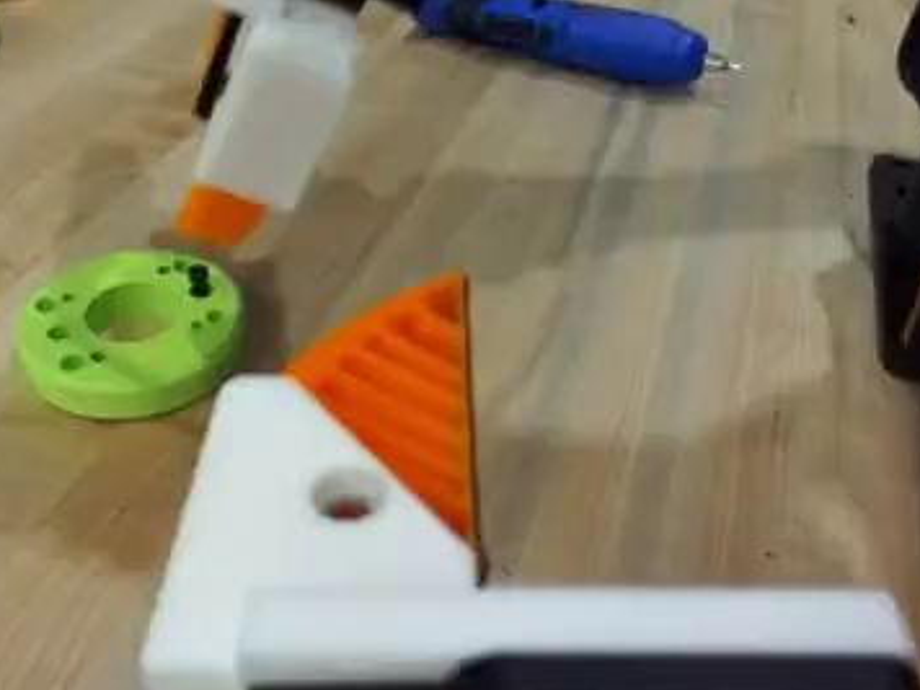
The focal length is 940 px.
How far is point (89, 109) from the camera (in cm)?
54.5
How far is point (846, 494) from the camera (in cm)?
36.7
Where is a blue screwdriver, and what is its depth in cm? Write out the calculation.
Location: (631, 47)
Edge pixels: (571, 67), (581, 4)
Apparent size = √((581 - 571)² + (67 - 4)²) = 64 px
Physical size ≈ 4.2 cm
Depth = focal length · physical size / apparent size = 940 · 4.2 / 64 = 61.7 cm
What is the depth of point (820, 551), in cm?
34.4
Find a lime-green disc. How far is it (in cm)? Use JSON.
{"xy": [133, 321], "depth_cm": 40.1}
